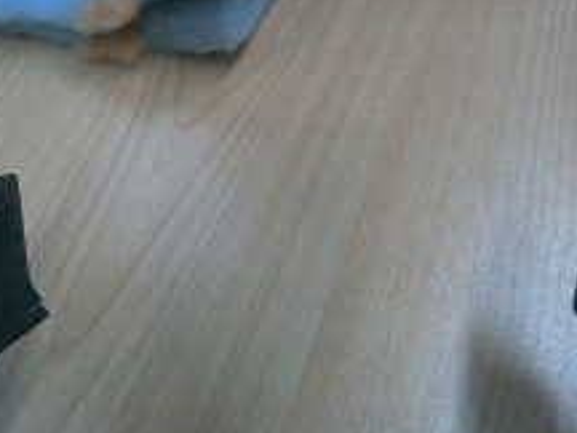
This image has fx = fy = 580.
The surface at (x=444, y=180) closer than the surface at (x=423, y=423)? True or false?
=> false
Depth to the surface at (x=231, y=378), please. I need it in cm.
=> 11.3 cm
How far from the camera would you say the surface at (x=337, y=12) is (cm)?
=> 16.0 cm
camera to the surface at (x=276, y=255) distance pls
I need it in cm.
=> 12.5 cm
